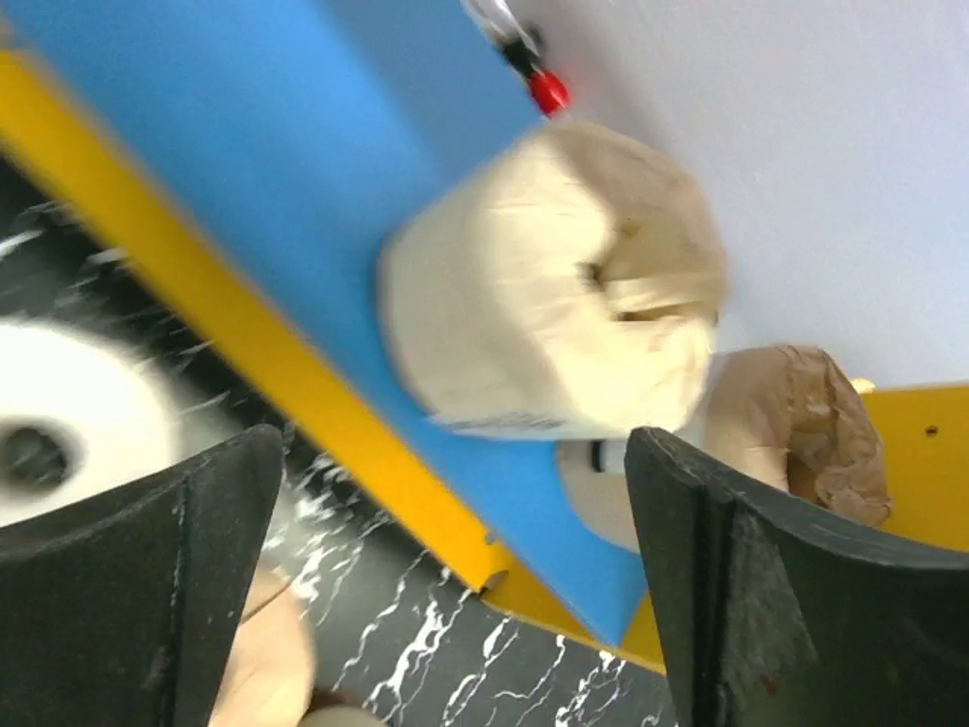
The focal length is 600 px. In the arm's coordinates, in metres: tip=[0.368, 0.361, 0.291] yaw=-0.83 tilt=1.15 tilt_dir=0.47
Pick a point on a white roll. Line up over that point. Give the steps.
White roll: at (550, 296)
Going straight down, the gripper lands at: (306, 456)
Error right in the image ≈ 0.045 m
Error up in the image ≈ 0.049 m
Image right, in the arm's axes = (cos(yaw), sin(yaw)) = (cos(-0.83), sin(-0.83)) = (0.675, -0.738)
Image up, in the arm's axes = (-sin(yaw), cos(yaw)) = (0.738, 0.675)
Move = error right × image right + error up × image up = 0.045 × (0.675, -0.738) + 0.049 × (0.738, 0.675) = (0.067, 0.000) m
Target = tip + move = (0.368, 0.361) + (0.067, 0.000) = (0.435, 0.361) m
Length of the move = √(0.067² + 0.000²) = 0.067 m
Lined up to begin with (within 0.02 m)? 0.067 ≥ 0.02, so no
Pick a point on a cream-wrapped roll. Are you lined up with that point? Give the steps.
Cream-wrapped roll: at (782, 417)
Going straight down, the gripper lands at: (306, 456)
Error right in the image ≈ 0.165 m
Error up in the image ≈ 0.016 m
Image right, in the arm's axes = (cos(yaw), sin(yaw)) = (cos(-0.83), sin(-0.83)) = (0.675, -0.738)
Image up, in the arm's axes = (-sin(yaw), cos(yaw)) = (0.738, 0.675)
Move = error right × image right + error up × image up = 0.165 × (0.675, -0.738) + 0.016 × (0.738, 0.675) = (0.123, -0.111) m
Target = tip + move = (0.368, 0.361) + (0.123, -0.111) = (0.491, 0.250) m
Length of the move = √(0.123² + (-0.111)²) = 0.166 m
Lined up (within 0.02 m)? 0.166 ≥ 0.02, so no
